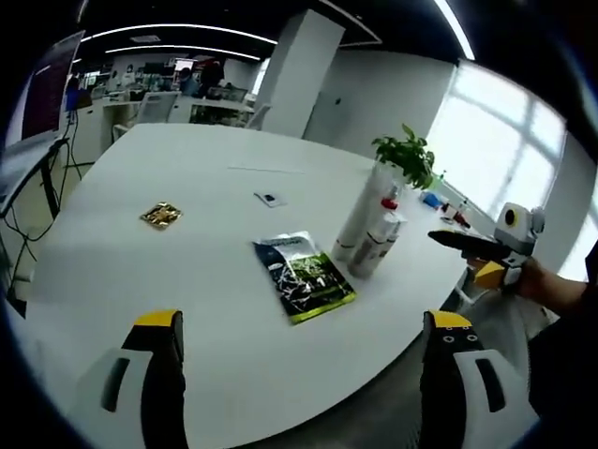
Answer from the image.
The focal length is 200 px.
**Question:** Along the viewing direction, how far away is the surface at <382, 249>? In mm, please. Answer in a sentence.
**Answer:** The depth is 309 mm.

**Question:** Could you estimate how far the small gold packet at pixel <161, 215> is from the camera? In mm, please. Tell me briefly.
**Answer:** Somewhere near 289 mm.

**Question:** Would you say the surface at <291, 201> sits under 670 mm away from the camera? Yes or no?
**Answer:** Yes

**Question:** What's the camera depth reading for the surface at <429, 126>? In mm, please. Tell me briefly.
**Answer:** Estimated at 1888 mm.

